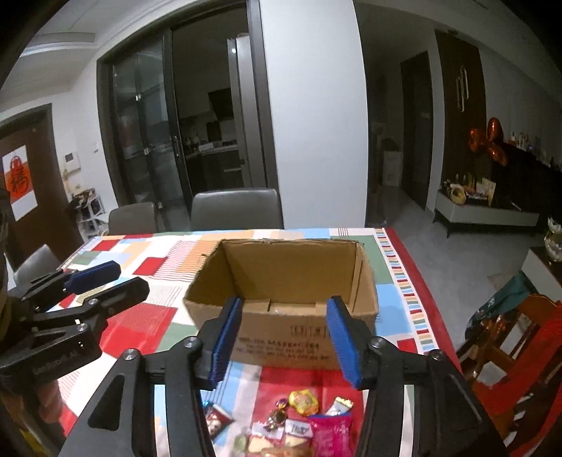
### Taking depth into account, what's the distance between pixel (220,84) and pixel (442,276) (metres)?
3.81 m.

### Given 6 m, is pixel (220,84) nearer the camera than that?
Yes.

### Is pixel (110,336) nearer to the point the photo was taken from than pixel (401,207)?
Yes.

### What's the range from the camera to pixel (411,86) (metres)?
2.04 m.

### Guess how far pixel (442,276) is from the lens. Answer in metres.
1.35 m.

### Is the distance from the camera to pixel (213,161) smaller than the distance from the camera to pixel (255,245)?
No.

